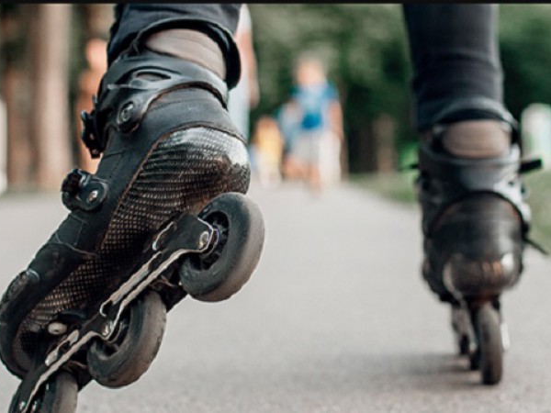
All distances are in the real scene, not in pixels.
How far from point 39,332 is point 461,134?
112 centimetres

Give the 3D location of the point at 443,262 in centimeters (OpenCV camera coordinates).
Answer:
(39, 13, 253)

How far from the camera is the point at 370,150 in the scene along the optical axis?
41348mm

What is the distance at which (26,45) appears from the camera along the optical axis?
19630mm

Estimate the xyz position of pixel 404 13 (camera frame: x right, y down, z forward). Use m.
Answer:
(0.33, -0.50, 2.78)

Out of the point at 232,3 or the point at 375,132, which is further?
the point at 375,132

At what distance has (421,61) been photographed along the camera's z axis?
9.03 ft

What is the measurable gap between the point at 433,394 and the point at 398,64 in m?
34.8

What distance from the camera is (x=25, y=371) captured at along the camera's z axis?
2.01m

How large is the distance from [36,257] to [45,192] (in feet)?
49.2

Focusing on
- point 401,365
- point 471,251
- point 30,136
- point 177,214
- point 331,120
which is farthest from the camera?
point 30,136

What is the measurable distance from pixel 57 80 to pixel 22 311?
18.1m

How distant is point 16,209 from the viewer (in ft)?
38.4

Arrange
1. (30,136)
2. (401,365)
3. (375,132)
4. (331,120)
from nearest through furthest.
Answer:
1. (401,365)
2. (331,120)
3. (30,136)
4. (375,132)

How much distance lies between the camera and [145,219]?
6.12 ft

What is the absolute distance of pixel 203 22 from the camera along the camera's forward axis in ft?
6.80

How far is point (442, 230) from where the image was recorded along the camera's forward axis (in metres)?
2.54

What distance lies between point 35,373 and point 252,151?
35751mm

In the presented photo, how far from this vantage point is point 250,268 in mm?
1754

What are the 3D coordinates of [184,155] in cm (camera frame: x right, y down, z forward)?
(-16, -9, 185)

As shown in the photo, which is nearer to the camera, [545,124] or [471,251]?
[471,251]

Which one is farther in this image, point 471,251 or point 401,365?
point 401,365

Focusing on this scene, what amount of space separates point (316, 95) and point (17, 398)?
12907 millimetres
